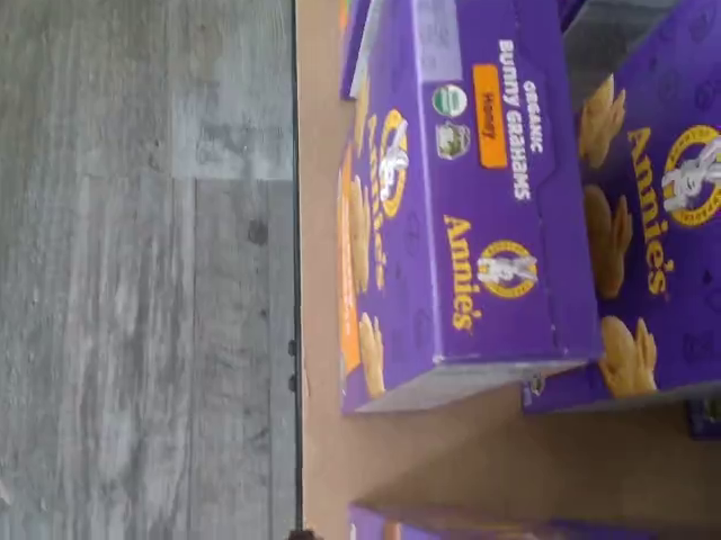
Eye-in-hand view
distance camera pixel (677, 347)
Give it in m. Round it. 0.24 metres
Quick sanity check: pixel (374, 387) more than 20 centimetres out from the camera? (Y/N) Y
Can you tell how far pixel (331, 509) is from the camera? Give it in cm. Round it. 35 centimetres
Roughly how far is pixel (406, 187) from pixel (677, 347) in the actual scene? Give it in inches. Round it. 5 inches
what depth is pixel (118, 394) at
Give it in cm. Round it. 41 centimetres
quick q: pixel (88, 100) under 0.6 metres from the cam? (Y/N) Y
